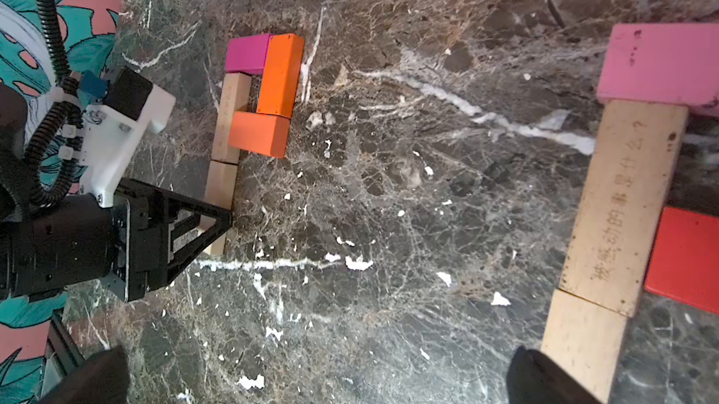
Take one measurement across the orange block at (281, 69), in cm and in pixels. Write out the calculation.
True span ≈ 6.0 cm
Edges: (273, 114), (288, 34)
Span in the image = √((288 - 273)² + (114 - 34)²) = 81 px
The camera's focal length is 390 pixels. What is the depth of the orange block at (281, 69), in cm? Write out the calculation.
Depth = focal length × true span / span in the image = 390 × 6.0 / 81 = 28.9 cm
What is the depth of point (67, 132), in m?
0.254
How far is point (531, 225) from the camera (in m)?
0.184
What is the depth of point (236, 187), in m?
0.350
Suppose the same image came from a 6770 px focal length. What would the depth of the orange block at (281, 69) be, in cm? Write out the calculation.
Depth = focal length × true span / span in the image = 6770 × 6.0 / 81 = 501.5 cm
